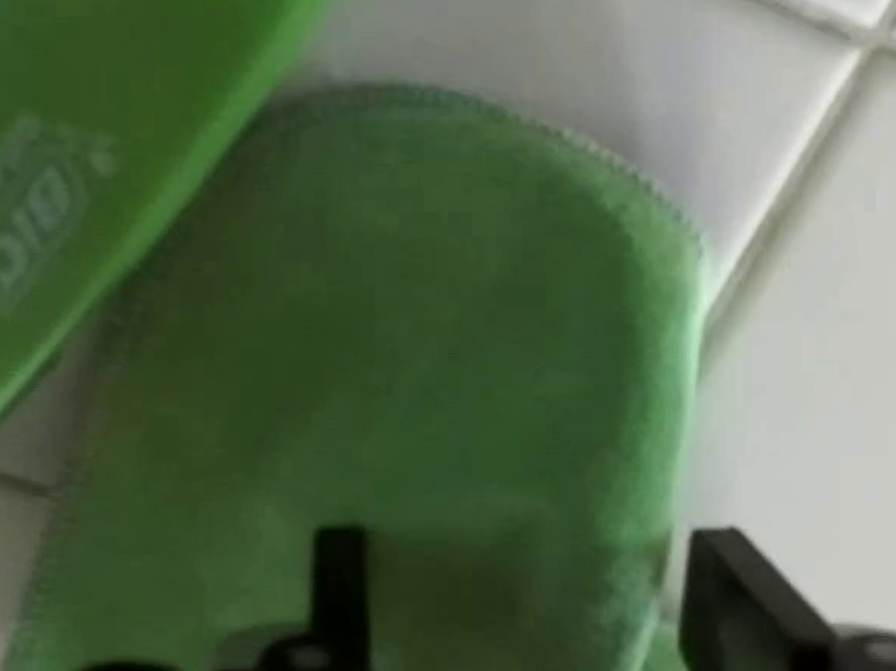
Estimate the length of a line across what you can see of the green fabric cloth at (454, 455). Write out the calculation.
Physical size ≈ 8.5 cm
Opposite edges: (109, 371), (670, 509)
Apparent size = √((670 - 109)² + (509 - 371)²) = 578 px
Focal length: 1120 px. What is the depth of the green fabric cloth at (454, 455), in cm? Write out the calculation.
Distance from the camera = focal length · physical size / apparent size = 1120 · 8.5 / 578 = 16.5 cm
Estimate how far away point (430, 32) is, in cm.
15.3
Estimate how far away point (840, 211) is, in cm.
16.6
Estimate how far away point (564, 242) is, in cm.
15.0
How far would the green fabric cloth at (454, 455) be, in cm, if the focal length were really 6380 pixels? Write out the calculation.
Distance from the camera = focal length · physical size / apparent size = 6380 · 8.5 / 578 = 93.8 cm
